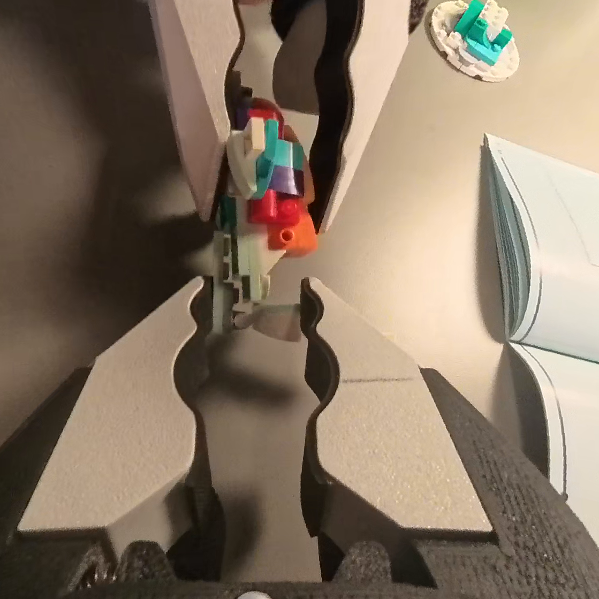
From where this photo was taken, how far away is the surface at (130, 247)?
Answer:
Looks like 157 millimetres.
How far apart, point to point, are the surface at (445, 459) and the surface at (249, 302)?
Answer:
Around 78 millimetres, point to point.
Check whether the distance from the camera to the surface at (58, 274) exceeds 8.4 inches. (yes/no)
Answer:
no
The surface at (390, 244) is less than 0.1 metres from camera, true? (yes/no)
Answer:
no
